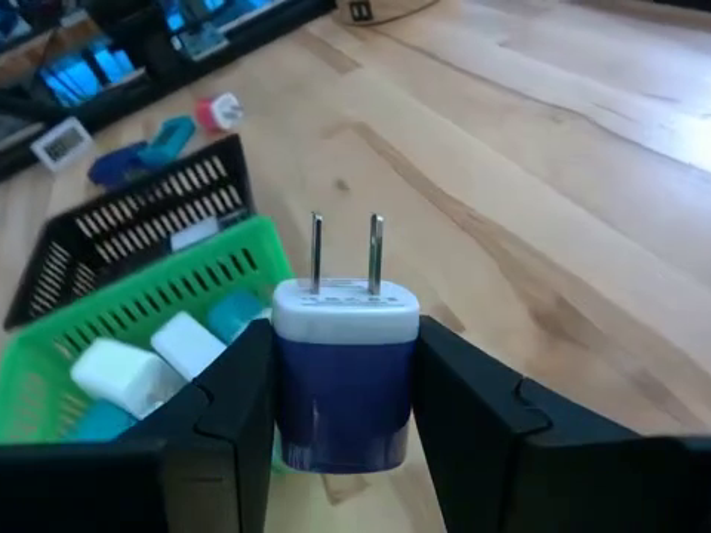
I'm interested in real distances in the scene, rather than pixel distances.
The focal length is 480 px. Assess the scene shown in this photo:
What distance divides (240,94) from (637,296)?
44.1 centimetres

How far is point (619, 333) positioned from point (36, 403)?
0.270 m

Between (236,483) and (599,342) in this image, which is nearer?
(236,483)

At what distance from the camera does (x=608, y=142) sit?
29.0 cm

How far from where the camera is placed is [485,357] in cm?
8.6

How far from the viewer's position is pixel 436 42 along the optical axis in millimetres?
457

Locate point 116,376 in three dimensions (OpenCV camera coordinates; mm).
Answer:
(-111, 51, 214)

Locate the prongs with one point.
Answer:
[375, 252]

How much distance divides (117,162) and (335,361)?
0.452m

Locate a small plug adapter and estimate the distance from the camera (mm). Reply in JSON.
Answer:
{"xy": [344, 348], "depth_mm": 90}

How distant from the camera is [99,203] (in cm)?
32.6

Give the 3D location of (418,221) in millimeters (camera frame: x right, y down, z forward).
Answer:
(36, -27, 291)

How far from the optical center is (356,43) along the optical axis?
51.8 cm

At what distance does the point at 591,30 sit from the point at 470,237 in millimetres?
234

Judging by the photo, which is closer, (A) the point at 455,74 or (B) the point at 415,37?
(A) the point at 455,74

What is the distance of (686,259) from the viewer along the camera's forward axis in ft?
0.730

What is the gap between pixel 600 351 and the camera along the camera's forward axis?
0.205m

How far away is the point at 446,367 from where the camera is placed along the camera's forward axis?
8.3 cm

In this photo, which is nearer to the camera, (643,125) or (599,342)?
(599,342)
